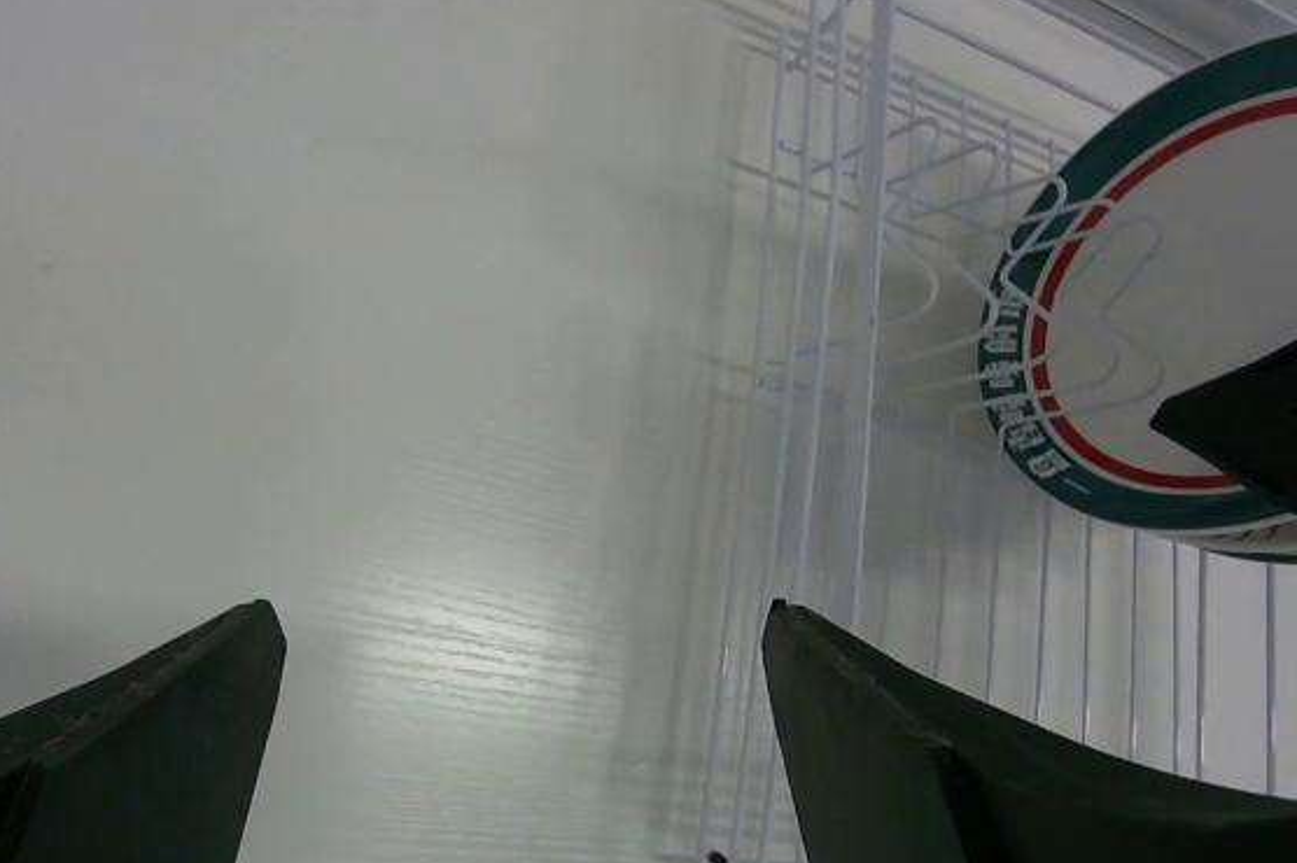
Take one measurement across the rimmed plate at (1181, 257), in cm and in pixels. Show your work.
Real size ~ 17.3 cm
Edge pixels: (1137, 101), (1137, 528)
Size in the image = 528 - 101 = 427 px
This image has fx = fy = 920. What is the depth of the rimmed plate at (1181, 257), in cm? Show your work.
Distance from the camera = focal length * real size / size in the image = 920 * 17.3 / 427 = 37.3 cm
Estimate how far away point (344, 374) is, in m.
0.332
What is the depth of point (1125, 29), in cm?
52.5
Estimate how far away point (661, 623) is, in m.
0.367
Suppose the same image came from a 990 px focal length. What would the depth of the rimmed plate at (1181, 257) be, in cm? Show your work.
Distance from the camera = focal length * real size / size in the image = 990 * 17.3 / 427 = 40.1 cm
